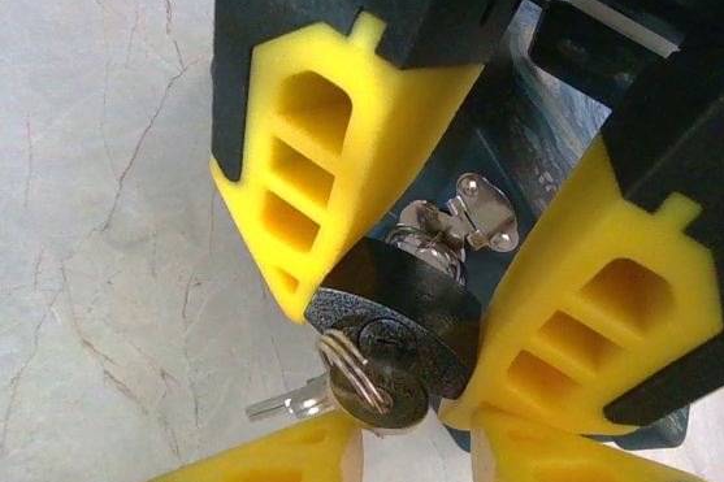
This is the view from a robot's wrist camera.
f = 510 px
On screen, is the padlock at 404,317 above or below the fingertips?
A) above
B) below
A)
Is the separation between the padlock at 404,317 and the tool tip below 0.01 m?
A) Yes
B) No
B)
